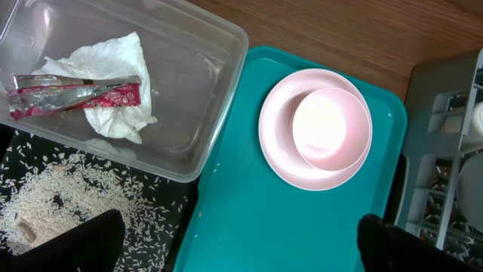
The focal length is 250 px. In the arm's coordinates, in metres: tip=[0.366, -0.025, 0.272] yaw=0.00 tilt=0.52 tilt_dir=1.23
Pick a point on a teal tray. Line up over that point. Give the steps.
Teal tray: at (269, 226)
Going straight down, the gripper lands at: (207, 164)
Error right in the image ≈ 0.097 m
Error up in the image ≈ -0.096 m
Image right, in the arm's axes = (cos(yaw), sin(yaw)) = (cos(0.00), sin(0.00)) = (1.000, 0.000)
Image up, in the arm's axes = (-sin(yaw), cos(yaw)) = (0.000, 1.000)
Move = error right × image right + error up × image up = 0.097 × (1.000, 0.000) + (-0.096) × (0.000, 1.000) = (0.097, -0.096) m
New position = tip + move = (0.366, -0.025) + (0.097, -0.096) = (0.463, -0.121) m
Length of the move = √(0.097² + (-0.096)²) = 0.136 m
Lined up before the move (within 0.02 m)? 0.136 ≥ 0.02, so no
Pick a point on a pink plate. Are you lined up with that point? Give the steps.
Pink plate: at (306, 177)
Going straight down, the gripper lands at: (207, 164)
Error right in the image ≈ 0.152 m
Error up in the image ≈ -0.019 m
Image right, in the arm's axes = (cos(yaw), sin(yaw)) = (cos(0.00), sin(0.00)) = (1.000, 0.000)
Image up, in the arm's axes = (-sin(yaw), cos(yaw)) = (0.000, 1.000)
Move = error right × image right + error up × image up = 0.152 × (1.000, 0.000) + (-0.019) × (0.000, 1.000) = (0.152, -0.019) m
New position = tip + move = (0.366, -0.025) + (0.152, -0.019) = (0.518, -0.044) m
Length of the move = √(0.152² + (-0.019)²) = 0.153 m
Lined up (within 0.02 m)? 0.153 ≥ 0.02, so no
